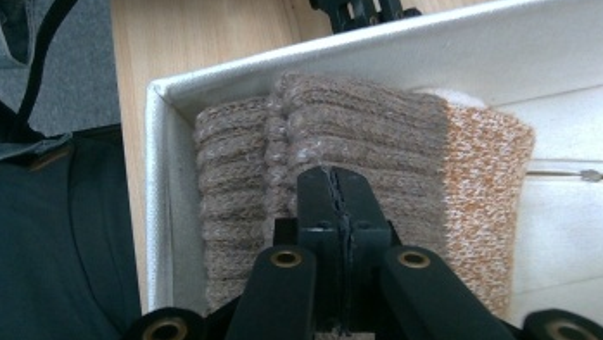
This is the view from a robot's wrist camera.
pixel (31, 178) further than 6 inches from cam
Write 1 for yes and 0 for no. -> 1
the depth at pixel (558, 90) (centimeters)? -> 20.1
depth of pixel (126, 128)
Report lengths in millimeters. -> 217
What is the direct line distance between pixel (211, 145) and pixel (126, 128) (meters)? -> 0.122
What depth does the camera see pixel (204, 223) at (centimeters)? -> 11.8
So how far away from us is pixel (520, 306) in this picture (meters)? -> 0.184
